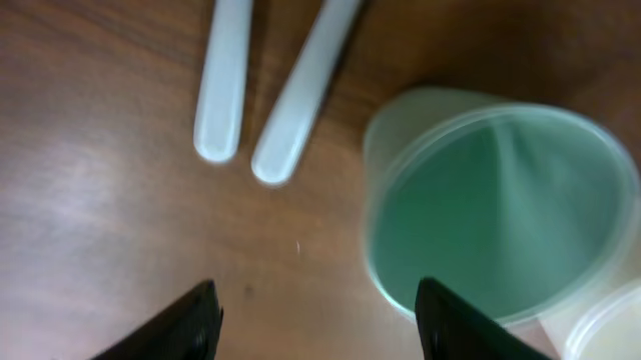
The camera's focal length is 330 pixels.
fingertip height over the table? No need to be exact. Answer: 9 cm.
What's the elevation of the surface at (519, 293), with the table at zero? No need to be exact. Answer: 8 cm.
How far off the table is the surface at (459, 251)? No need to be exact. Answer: 6 cm.
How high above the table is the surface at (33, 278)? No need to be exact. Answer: 0 cm.
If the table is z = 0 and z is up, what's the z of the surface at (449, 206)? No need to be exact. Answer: 3 cm.
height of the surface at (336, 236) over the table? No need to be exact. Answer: 0 cm.
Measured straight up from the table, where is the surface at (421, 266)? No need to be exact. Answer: 7 cm.
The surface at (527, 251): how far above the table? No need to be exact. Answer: 7 cm.
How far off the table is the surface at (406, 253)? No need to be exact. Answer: 6 cm.
